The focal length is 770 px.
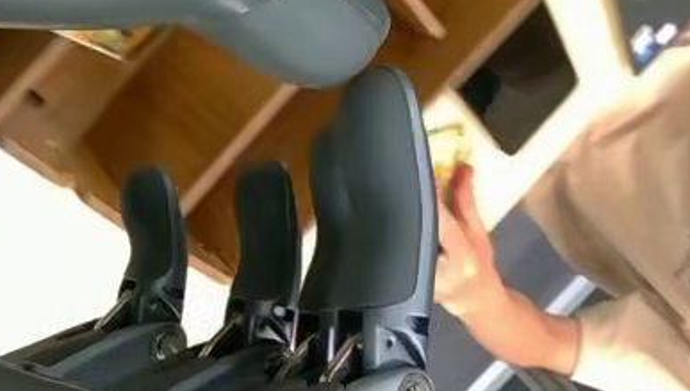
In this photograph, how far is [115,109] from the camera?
0.774ft

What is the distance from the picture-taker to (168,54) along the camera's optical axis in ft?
0.765

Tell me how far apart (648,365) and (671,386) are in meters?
0.035

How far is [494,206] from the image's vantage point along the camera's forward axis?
637 mm

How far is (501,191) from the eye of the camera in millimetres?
628

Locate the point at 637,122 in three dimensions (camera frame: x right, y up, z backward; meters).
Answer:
(0.357, 0.088, -0.938)

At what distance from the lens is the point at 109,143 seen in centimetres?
23.2

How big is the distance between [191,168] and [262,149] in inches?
1.22

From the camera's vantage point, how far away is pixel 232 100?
0.704ft

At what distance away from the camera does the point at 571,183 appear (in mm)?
957

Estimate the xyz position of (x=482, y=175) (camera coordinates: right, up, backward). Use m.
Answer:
(0.107, 0.014, -0.598)

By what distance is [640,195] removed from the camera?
2.981 feet

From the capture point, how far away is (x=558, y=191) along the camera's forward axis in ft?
3.182

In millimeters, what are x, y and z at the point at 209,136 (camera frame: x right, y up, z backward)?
(-37, 16, -214)
